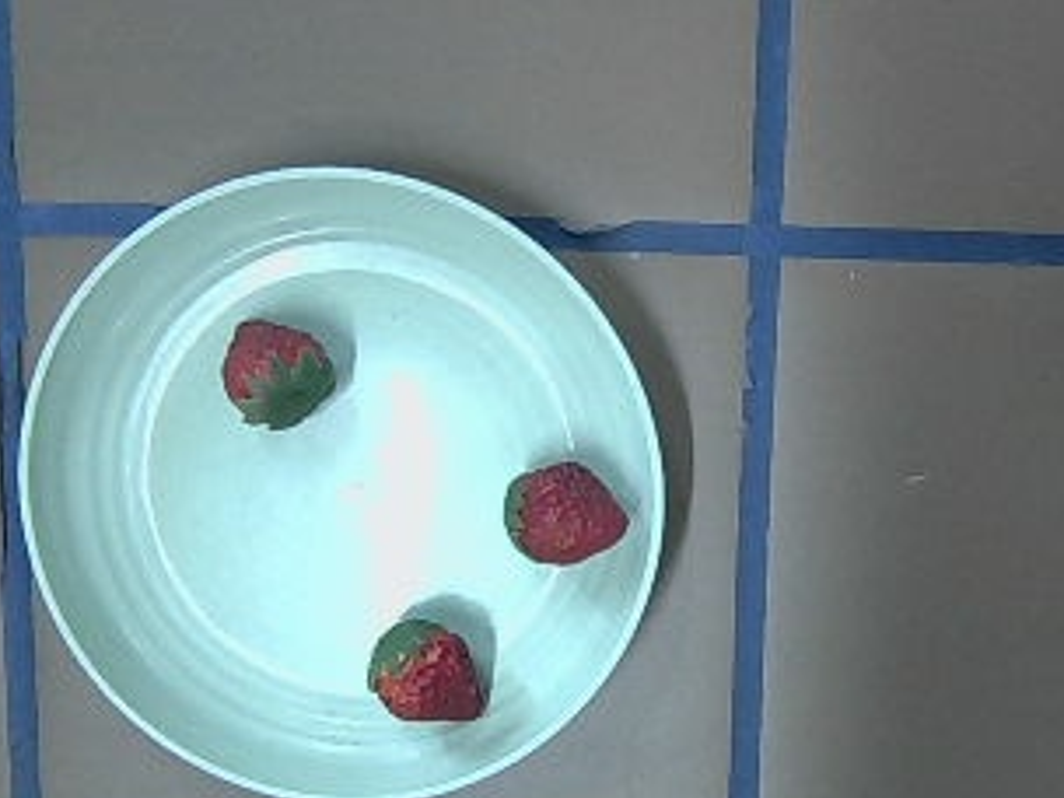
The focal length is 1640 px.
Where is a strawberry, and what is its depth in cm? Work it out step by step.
Pixel: (281, 379)
Edge pixels: (227, 363), (331, 391)
Size in the image = √((331 − 227)² + (391 − 363)²) = 108 px
Actual size ≈ 3.1 cm
Distance = focal length × actual size ÷ size in the image = 1640 × 3.1 ÷ 108 = 47.1 cm
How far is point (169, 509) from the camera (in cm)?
51.8
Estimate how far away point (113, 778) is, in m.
0.541
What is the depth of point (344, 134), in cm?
50.4
